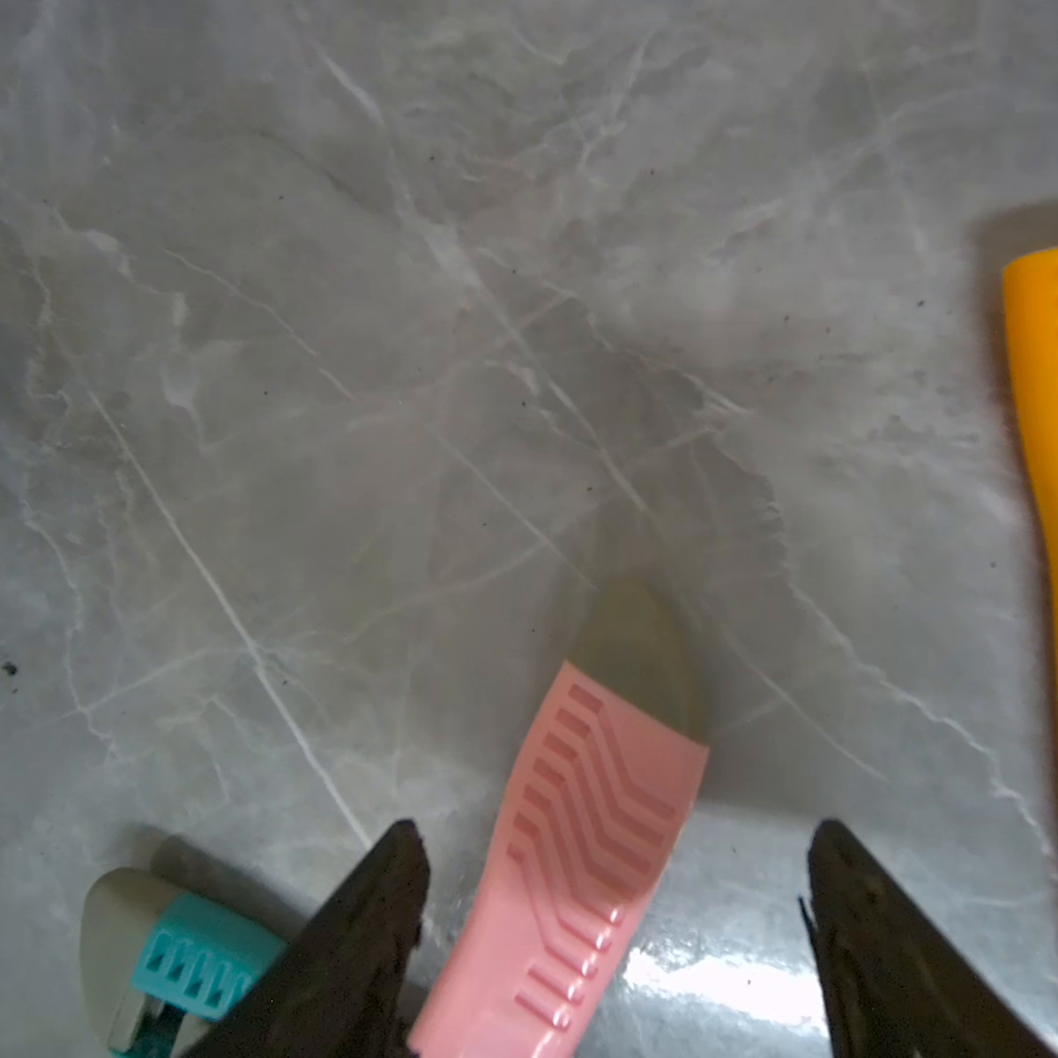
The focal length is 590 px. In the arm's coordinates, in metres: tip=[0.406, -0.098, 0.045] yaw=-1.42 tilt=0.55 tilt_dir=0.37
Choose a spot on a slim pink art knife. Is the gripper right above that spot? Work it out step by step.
Slim pink art knife: pixel (577, 852)
Where the gripper would land: (625, 817)
Gap right in the image ~ -0.010 m
Gap up in the image ~ -0.007 m
Image right, in the arm's axes = (cos(yaw), sin(yaw)) = (cos(-1.42), sin(-1.42)) = (0.150, -0.989)
Image up, in the arm's axes = (-sin(yaw), cos(yaw)) = (0.989, 0.150)
Move = gap right * image right + gap up * image up = -0.010 * (0.150, -0.989) + (-0.007) * (0.989, 0.150) = (-0.008, 0.009) m
New position = tip + move = (0.406, -0.098) + (-0.008, 0.009) = (0.398, -0.089) m
Distance to move = sqrt((-0.008)**2 + 0.009**2) = 0.012 m
Lined up (within 0.02 m)? 0.012 < 0.02, so yes
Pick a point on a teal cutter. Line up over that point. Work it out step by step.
Teal cutter: pixel (184, 953)
Where the gripper would land: (625, 817)
Gap right in the image ~ -0.097 m
Gap up in the image ~ -0.035 m
Image right, in the arm's axes = (cos(yaw), sin(yaw)) = (cos(-1.42), sin(-1.42)) = (0.150, -0.989)
Image up, in the arm's axes = (-sin(yaw), cos(yaw)) = (0.989, 0.150)
Move = gap right * image right + gap up * image up = -0.097 * (0.150, -0.989) + (-0.035) * (0.989, 0.150) = (-0.049, 0.091) m
New position = tip + move = (0.406, -0.098) + (-0.049, 0.091) = (0.357, -0.007) m
Distance to move = sqrt((-0.049)**2 + 0.091**2) = 0.103 m
Already lined up (within 0.02 m)? 0.103 >= 0.02, so no
